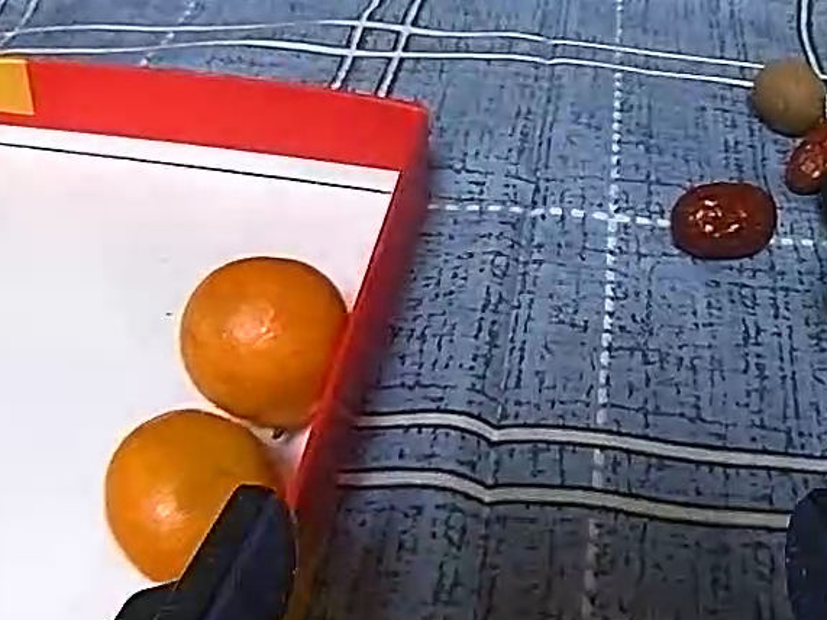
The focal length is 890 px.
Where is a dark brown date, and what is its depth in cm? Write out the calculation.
Pixel: (724, 218)
Edges: (669, 220), (775, 220)
Span in pixels = 775 - 669 = 106 px
Physical span ≈ 2.7 cm
Depth = focal length * physical span / span in pixels = 890 * 2.7 / 106 = 22.7 cm
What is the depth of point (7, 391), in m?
0.176
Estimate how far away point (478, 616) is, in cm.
15.4
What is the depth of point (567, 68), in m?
0.275
